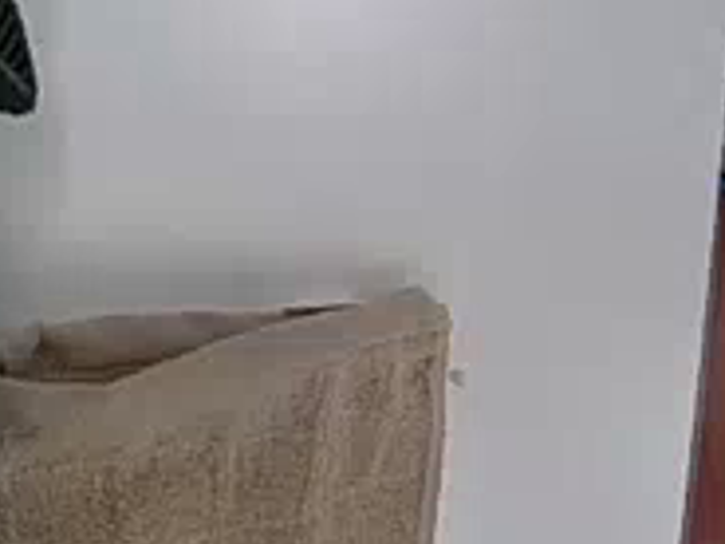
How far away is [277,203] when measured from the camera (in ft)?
0.878

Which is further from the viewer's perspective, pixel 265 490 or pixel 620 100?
pixel 620 100

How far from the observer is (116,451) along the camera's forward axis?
0.218 metres

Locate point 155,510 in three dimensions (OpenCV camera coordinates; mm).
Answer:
(-56, 65, 228)

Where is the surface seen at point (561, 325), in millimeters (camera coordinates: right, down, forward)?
(83, 23, 355)

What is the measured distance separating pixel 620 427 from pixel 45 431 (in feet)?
0.877

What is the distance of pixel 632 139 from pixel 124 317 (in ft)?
0.755

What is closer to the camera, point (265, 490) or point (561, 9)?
point (265, 490)

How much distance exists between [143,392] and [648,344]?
0.254 metres

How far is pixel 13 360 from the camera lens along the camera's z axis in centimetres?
22.3

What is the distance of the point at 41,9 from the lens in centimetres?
22.7

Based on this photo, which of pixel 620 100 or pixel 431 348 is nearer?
pixel 431 348

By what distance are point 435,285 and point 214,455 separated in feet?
0.364

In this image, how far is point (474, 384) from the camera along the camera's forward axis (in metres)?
0.330

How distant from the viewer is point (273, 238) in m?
0.269

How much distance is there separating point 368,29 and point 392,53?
0.012 meters

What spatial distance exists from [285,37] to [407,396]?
0.117 metres

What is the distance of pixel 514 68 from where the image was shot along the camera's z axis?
1.051ft

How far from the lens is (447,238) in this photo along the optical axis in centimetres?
31.1

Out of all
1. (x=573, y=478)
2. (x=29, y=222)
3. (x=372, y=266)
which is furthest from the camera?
(x=573, y=478)

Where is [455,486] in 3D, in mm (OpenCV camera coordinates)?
(36, 84, 329)

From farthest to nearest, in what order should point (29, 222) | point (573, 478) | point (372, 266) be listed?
point (573, 478), point (372, 266), point (29, 222)

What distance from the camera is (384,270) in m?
0.296
